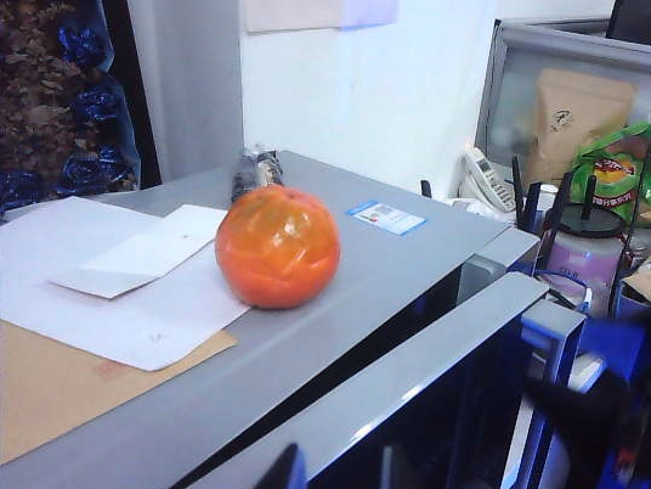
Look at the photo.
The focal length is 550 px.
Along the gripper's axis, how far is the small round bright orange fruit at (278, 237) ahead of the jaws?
About 20.9 centimeters.
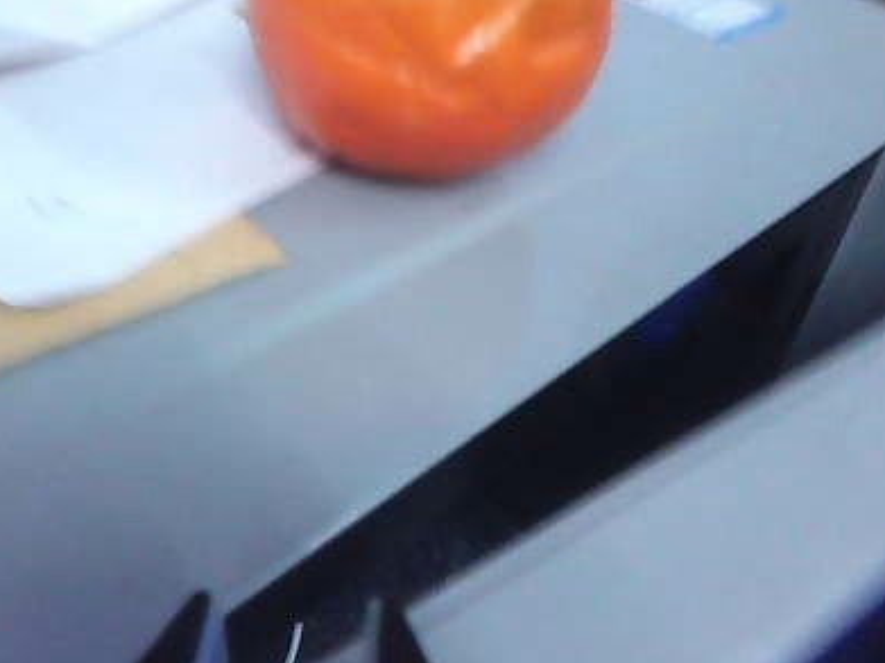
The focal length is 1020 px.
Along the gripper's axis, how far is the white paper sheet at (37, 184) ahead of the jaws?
About 10.9 centimeters.
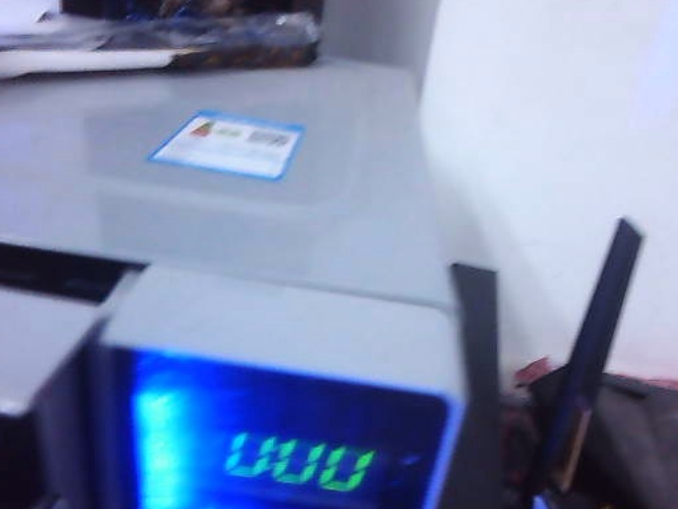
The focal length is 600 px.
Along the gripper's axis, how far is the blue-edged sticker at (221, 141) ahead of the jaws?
About 17.1 centimeters.
